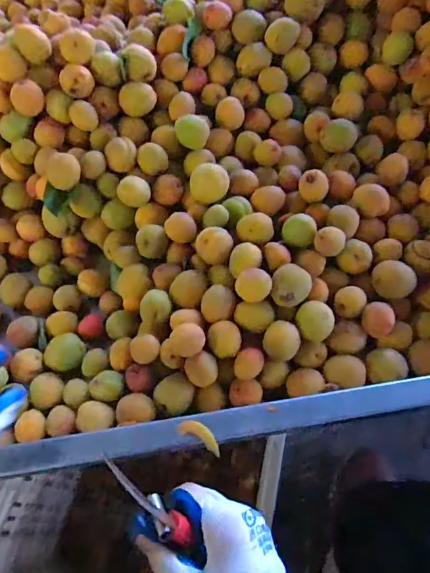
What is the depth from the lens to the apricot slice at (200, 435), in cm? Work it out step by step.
Opposite edges: (180, 424), (219, 452)
Physical span parallel to the image plane ≈ 4.5 cm
Span in the image = √((219 − 180)² + (452 − 424)²) = 48 px
Focal length ≈ 440 px
Depth = focal length × physical span / span in the image = 440 × 4.5 / 48 = 41.2 cm
